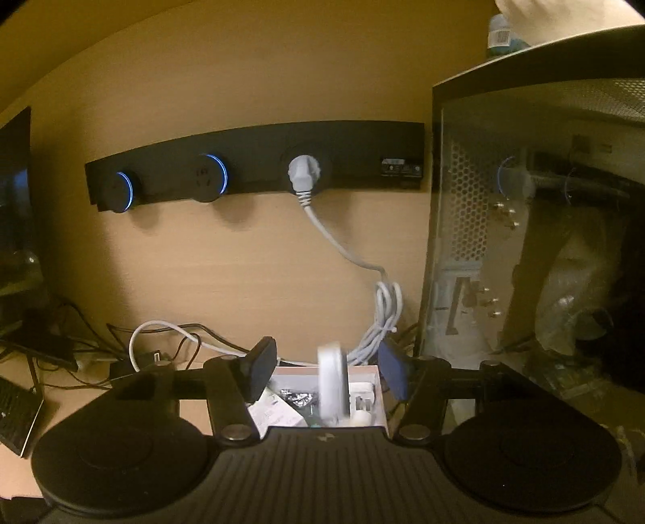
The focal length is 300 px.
Of the black socket strip @ x=258, y=165 and the grey plug @ x=303, y=172, nearest the camera position is the grey plug.
Straight-line distance, the black socket strip @ x=258, y=165 to the grey plug @ x=303, y=172: 3.2 inches.
The estimated distance from pixel x=422, y=105 to pixel x=251, y=166 is 8.8 inches.
When pixel x=346, y=151 and pixel x=334, y=317 are compared by distance to the camera, the closer is pixel x=346, y=151.
The image puts pixel x=514, y=383 at a depth of 2.9 inches.
